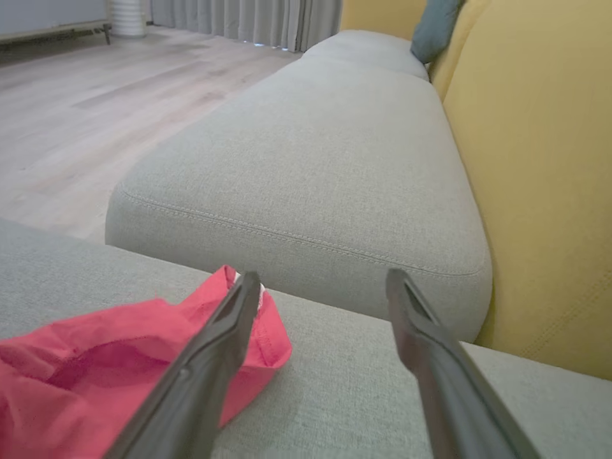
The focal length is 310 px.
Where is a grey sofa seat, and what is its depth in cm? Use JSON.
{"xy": [305, 190], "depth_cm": 42.9}
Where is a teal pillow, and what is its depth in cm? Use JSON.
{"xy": [435, 27], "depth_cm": 126.0}
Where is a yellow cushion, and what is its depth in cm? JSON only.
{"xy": [586, 101], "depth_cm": 35.4}
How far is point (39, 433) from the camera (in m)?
0.12
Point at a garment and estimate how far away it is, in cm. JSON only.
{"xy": [33, 396], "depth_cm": 12.3}
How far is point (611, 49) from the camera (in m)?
0.34
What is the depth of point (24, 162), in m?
1.01
